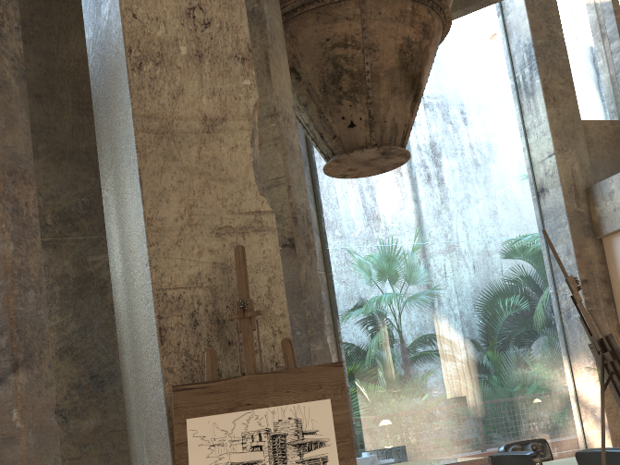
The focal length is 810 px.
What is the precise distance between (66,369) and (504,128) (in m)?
53.3

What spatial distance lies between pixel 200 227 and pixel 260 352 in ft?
2.41

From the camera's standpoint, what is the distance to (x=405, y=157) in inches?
304

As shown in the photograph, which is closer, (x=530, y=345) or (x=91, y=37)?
(x=91, y=37)

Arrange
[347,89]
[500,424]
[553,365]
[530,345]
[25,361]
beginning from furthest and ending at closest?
[530,345]
[553,365]
[500,424]
[347,89]
[25,361]

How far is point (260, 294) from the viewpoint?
3.73 meters

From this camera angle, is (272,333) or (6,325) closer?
(272,333)

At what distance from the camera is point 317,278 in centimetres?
562

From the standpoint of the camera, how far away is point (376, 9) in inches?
283

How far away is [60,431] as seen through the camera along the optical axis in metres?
6.83

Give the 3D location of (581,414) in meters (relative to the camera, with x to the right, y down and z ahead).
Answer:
(3.69, 2.48, 11.02)

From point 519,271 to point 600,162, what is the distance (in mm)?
42683

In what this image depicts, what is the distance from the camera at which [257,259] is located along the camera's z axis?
3773mm

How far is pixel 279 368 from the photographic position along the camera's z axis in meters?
3.66

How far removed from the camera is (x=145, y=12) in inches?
154

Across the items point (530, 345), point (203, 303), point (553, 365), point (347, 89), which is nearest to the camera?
point (203, 303)

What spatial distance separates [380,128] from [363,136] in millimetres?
165

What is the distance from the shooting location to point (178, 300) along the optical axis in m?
3.58

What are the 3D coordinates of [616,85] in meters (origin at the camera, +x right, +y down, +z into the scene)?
(4.50, -2.13, 12.37)

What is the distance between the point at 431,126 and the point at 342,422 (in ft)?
175

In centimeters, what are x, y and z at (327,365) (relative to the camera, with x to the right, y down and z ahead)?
(7, 53, 318)

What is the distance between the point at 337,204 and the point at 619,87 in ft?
130

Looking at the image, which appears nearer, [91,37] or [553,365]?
[91,37]
